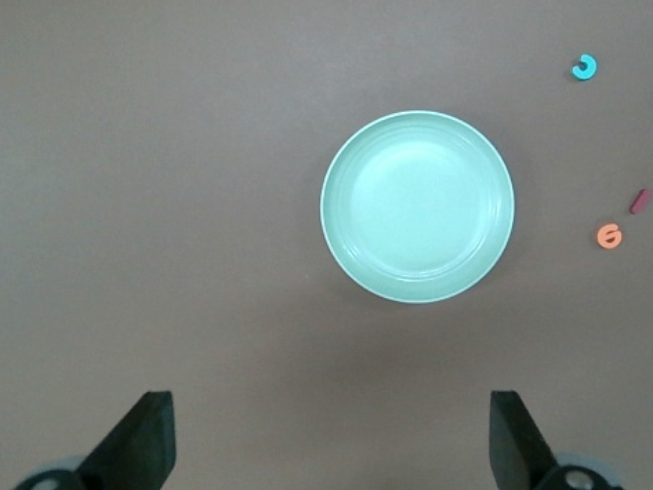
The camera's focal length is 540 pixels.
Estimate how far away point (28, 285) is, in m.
0.59
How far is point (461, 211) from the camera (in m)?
0.56
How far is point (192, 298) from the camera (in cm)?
58.3
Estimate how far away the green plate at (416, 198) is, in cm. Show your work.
Physical size ~ 19.7 cm
Opposite edges: (349, 274), (485, 138)
Size in pixels = sqrt((485 - 349)**2 + (274 - 138)**2) = 192 px
Distance = focal length * physical size / size in pixels = 540 * 19.7 / 192 = 55.4 cm
